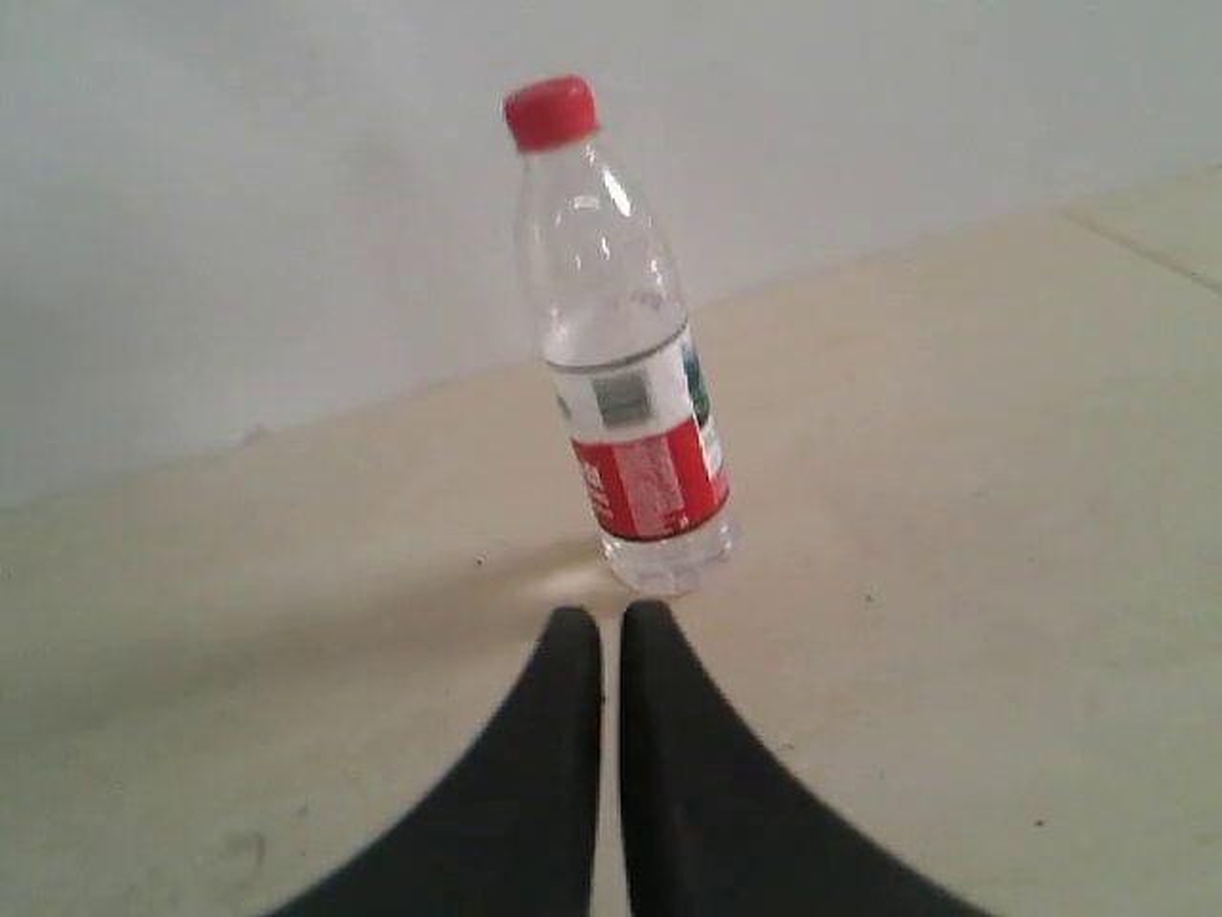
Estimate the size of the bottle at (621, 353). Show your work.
True span ~ 22.4 cm
Opposite edges: (537, 82), (694, 586)
Apparent span = sqrt((694 - 537)**2 + (586 - 82)**2) = 528 px
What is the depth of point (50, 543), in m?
0.646
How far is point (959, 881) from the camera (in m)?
0.288
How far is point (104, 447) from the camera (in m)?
0.691
